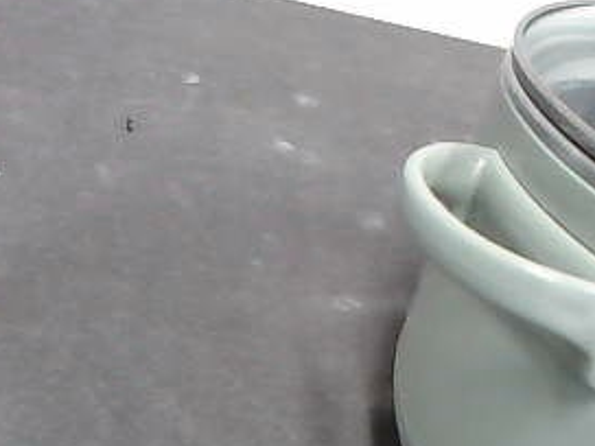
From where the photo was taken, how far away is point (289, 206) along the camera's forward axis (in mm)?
471

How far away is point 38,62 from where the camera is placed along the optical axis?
1.846ft

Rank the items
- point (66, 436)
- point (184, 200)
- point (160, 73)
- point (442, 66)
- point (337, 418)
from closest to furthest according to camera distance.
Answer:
1. point (66, 436)
2. point (337, 418)
3. point (184, 200)
4. point (160, 73)
5. point (442, 66)

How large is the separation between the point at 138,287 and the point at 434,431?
16.0cm

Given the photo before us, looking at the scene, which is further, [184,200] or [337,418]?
[184,200]

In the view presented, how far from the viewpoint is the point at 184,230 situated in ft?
1.420

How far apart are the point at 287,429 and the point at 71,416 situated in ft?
0.222

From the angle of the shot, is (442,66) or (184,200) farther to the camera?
(442,66)

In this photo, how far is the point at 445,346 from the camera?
259mm

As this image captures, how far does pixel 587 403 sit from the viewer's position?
0.210 metres

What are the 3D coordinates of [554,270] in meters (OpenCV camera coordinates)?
(0.052, 0.009, 0.198)

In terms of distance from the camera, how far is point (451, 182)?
9.56 inches

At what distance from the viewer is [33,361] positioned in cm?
33.8

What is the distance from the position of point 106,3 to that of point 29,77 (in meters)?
0.146

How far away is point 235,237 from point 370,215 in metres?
0.076

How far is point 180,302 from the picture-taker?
0.383 metres

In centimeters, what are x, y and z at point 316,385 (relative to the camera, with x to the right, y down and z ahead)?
(0.6, 5.8, 35.3)

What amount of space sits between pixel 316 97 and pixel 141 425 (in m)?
0.323

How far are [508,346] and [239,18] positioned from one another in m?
0.514

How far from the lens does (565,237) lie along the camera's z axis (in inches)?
8.41

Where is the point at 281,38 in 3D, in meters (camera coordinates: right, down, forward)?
(-0.009, -0.122, 0.688)

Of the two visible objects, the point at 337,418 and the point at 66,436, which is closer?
the point at 66,436

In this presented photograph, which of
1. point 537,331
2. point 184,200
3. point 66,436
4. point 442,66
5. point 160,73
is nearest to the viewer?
point 537,331
